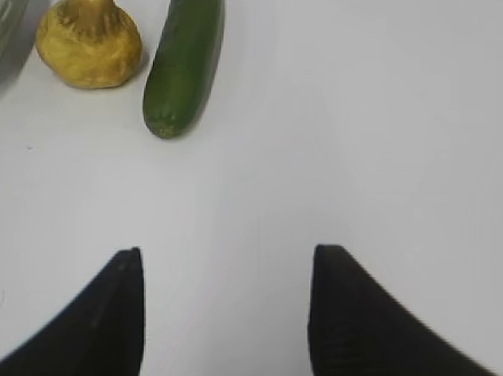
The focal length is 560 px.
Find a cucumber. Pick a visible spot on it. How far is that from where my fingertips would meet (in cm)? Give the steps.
Where the fingertips would meet: pixel (227, 285), depth ≈ 12.1 cm
Cucumber: pixel (178, 87), depth ≈ 38.5 cm
Ahead = object depth - fingertip depth = 38.5 - 12.1 = 26.4 cm
Right of the fingertips ≈ -3.6 cm
Down from the fingertips ≈ -8.2 cm
Straight-line distance = sqrt(ahead^2 + right^2 + down^2) = sqrt(26.4^2 + (-3.6)^2 + (-8.2)^2) = 27.9 cm
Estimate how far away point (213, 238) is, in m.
0.37
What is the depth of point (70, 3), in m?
0.37
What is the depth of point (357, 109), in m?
0.43
